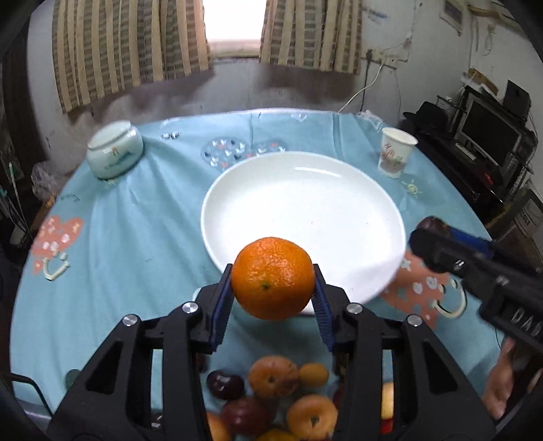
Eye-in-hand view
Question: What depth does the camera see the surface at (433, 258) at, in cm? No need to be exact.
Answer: Approx. 9 centimetres.

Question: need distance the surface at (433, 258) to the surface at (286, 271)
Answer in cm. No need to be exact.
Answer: Approx. 9 centimetres.

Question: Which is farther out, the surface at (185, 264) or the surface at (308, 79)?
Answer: The surface at (308, 79).

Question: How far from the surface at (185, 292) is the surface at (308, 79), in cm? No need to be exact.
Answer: Approx. 104 centimetres.

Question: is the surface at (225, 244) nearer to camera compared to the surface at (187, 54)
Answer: Yes.

